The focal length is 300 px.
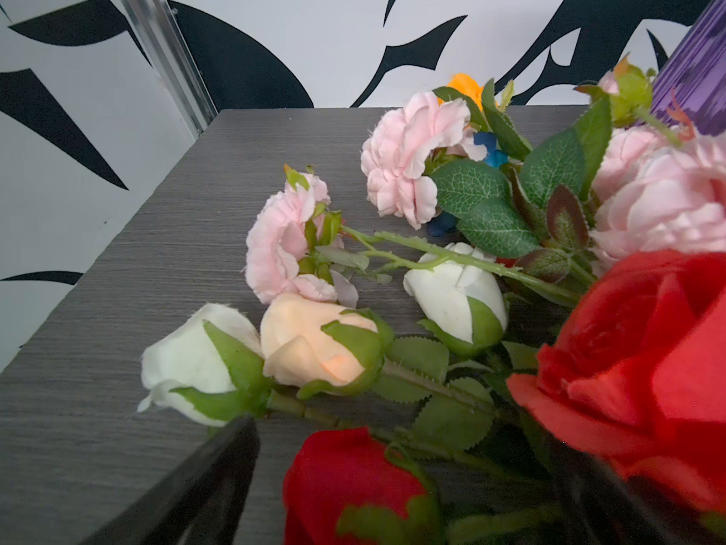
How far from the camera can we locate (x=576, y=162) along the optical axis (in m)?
0.114

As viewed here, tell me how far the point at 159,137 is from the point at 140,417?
31.7cm

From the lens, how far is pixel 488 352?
0.144 m

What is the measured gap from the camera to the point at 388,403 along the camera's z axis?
0.538 ft

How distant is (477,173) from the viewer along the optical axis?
0.142 metres

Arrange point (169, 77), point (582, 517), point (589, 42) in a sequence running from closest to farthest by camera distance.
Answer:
point (582, 517) < point (589, 42) < point (169, 77)

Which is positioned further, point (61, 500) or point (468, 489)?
point (61, 500)

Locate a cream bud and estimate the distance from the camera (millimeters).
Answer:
(310, 344), 120 millimeters

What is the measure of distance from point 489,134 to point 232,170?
10.37 inches

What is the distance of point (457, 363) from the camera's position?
0.151 m

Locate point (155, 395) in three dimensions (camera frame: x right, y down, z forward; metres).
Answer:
(-0.074, 0.042, 0.123)

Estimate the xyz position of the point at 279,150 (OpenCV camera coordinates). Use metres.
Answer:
(-0.089, -0.126, 0.342)

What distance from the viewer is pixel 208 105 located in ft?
1.390

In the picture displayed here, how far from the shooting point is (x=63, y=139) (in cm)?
29.6

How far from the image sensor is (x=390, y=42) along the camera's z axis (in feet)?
1.187

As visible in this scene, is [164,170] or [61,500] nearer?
[61,500]

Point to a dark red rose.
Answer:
(351,480)

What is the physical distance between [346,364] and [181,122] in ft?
1.354

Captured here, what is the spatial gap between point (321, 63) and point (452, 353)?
0.391 meters
